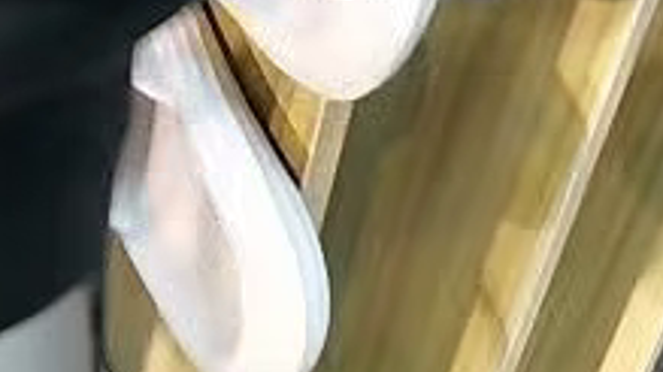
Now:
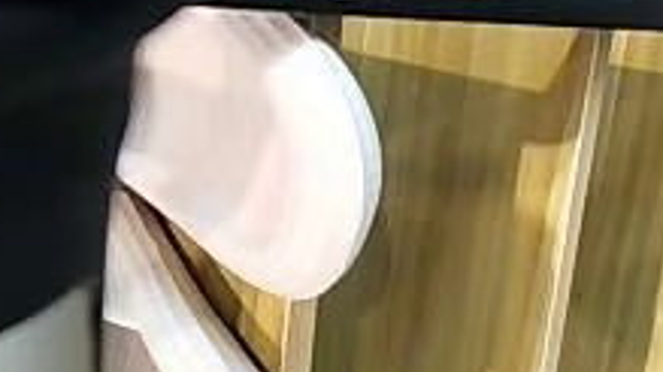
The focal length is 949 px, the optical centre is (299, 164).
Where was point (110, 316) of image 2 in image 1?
[143, 95]
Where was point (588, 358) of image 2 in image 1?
[599, 229]
